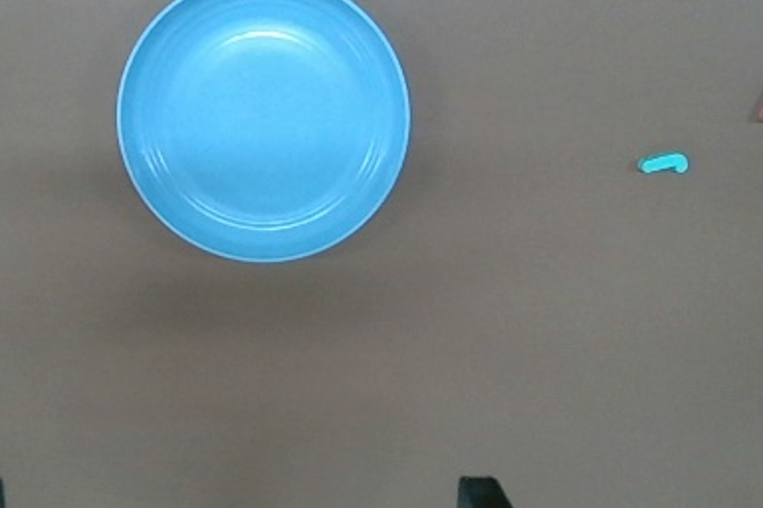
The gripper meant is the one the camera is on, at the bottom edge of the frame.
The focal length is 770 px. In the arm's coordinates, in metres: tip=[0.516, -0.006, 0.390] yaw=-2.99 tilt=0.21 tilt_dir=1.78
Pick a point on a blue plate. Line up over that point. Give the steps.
Blue plate: at (264, 116)
Where the gripper would land: (259, 129)
Error right in the picture ≈ 0.003 m
Error up in the picture ≈ 0.010 m
Picture right, in the arm's axes = (cos(yaw), sin(yaw)) = (cos(-2.99), sin(-2.99)) = (-0.989, -0.151)
Picture up, in the arm's axes = (-sin(yaw), cos(yaw)) = (0.151, -0.989)
Move = error right × picture right + error up × picture up = 0.003 × (-0.989, -0.151) + 0.010 × (0.151, -0.989) = (-0.001, -0.010) m
New position = tip + move = (0.516, -0.006) + (-0.001, -0.010) = (0.515, -0.016) m
Distance to move = √((-0.001)² + (-0.010)²) = 0.010 m
Already lined up (within 0.02 m)? 0.010 < 0.02, so yes
